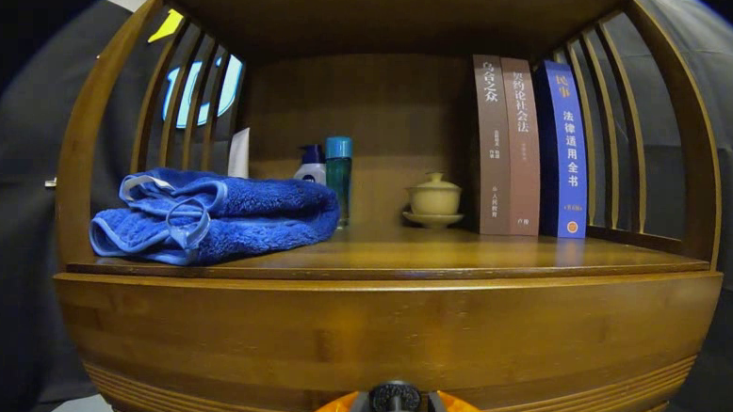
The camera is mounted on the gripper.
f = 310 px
Question: Measure the blue book near 566,153 to the surface at 187,117, straight line.
Answer: I get 467mm.

Question: Looking at this photo, is the surface at 343,334 or the surface at 380,112 farther from where the picture was taken?
Answer: The surface at 380,112 is further.

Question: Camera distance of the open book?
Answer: This photo doesn't show any open book.

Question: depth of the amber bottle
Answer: I can't answer that: there isn't an amber bottle in the photo.

Question: Give a pixel on a brown book, and its distance along the optical axis in millimetres.
Answer: 490,144, 321mm

